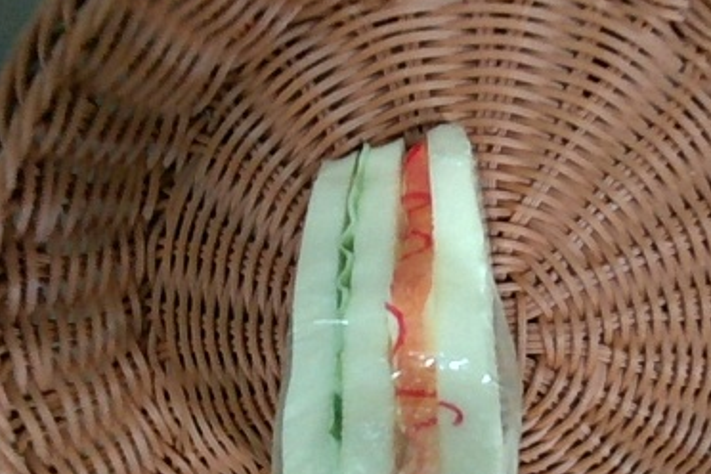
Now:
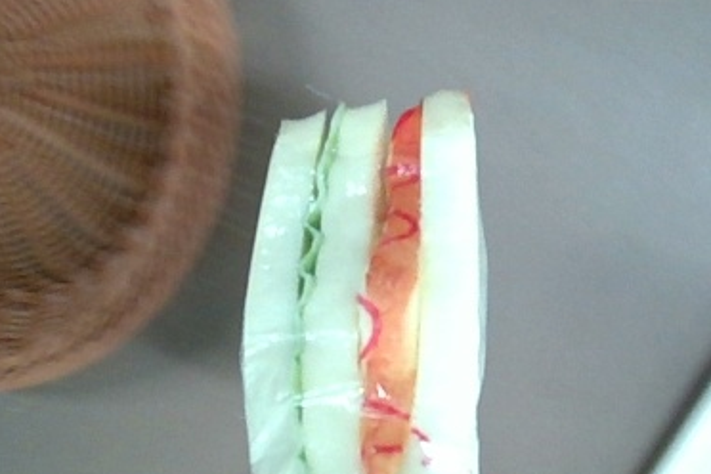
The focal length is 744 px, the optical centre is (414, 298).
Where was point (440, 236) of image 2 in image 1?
moved
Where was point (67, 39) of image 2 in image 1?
[667, 361]
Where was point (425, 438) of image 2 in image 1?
moved
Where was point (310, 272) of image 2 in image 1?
moved
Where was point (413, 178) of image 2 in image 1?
moved
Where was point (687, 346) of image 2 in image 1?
out of view
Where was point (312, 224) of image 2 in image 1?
moved
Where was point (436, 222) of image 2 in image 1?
moved
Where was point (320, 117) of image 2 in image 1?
moved
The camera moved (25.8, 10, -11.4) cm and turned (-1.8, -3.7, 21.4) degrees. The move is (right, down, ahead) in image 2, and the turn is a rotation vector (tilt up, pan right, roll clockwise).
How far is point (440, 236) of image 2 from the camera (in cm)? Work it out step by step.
Match in image 1: it moved, so can't triangulate
Depth ≈ 14.3 cm
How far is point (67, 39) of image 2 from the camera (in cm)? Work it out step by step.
Match in image 1: (667, 361)
Lens distortion: small
With the camera's turn undone = (667, 361) rotated by (1.8, 3.7, -21.4) degrees = (722, 231)
Shift in x = 722 − 67 = 655 px
Pixels from centre = 722 − 414 = 308 px
Depth = (focal length × move right − pixels from centre × move ahead) ÷ shift = (744 × 25.8 − 308 × (-11.4)) ÷ 655 = (19195.2 − (-3511.2)) ÷ 655 = 22706.4 ÷ 655 = 34.7 cm
